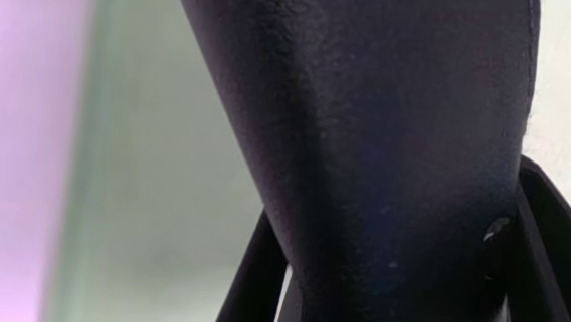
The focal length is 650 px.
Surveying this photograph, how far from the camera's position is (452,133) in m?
0.077

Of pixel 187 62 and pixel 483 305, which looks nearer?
pixel 483 305

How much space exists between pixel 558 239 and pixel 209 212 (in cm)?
17.9

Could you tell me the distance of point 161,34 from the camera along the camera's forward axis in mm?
264

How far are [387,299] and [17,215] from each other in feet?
0.701

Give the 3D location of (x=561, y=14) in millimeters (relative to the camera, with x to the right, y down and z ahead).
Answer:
(121, -64, 272)

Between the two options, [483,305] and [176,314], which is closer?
[483,305]

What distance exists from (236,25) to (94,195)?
0.681 ft

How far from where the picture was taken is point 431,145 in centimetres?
7.5

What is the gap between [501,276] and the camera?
9.6cm

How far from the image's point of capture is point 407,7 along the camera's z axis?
0.222 feet

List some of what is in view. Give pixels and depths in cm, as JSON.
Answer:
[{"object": "case", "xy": [366, 16], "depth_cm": 6.5}]

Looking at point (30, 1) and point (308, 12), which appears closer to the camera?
point (308, 12)

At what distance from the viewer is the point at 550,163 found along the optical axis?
267mm

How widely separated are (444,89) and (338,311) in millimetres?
29

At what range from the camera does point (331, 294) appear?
0.246 ft

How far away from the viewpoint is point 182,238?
0.257m

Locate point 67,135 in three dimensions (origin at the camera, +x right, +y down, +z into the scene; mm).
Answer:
(-83, -9, 262)
